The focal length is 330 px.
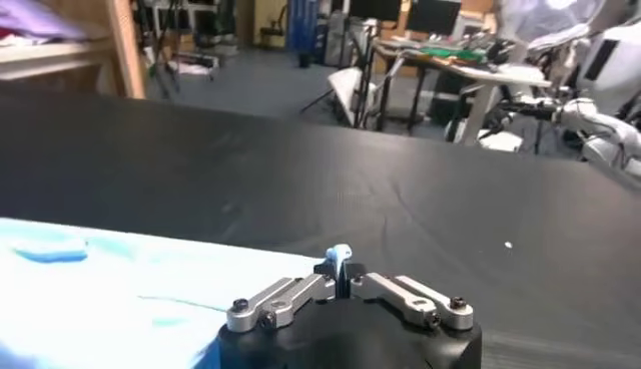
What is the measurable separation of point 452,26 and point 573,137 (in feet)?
7.69

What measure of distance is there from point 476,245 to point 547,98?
1250 millimetres

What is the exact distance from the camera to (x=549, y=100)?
1212 millimetres

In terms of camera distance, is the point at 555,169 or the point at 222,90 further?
the point at 222,90

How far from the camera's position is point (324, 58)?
6.00m

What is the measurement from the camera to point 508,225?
0.31 m

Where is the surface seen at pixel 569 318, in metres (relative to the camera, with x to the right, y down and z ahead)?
(0.166, 0.086, 0.219)

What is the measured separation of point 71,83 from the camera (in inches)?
40.25

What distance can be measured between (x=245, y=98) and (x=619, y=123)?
3.10 meters

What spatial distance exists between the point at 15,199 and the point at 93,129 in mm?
157

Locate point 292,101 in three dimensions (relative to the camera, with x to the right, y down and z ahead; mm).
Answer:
(-326, -964, 3612)

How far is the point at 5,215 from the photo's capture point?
24.5cm

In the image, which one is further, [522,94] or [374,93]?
[374,93]

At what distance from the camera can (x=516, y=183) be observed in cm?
39.4

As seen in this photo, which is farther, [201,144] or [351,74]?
[351,74]

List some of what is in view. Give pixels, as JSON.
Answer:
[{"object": "T-shirt", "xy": [341, 254]}, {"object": "shirt", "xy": [90, 290]}]

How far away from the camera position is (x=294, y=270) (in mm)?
250

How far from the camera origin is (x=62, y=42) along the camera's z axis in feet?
2.82
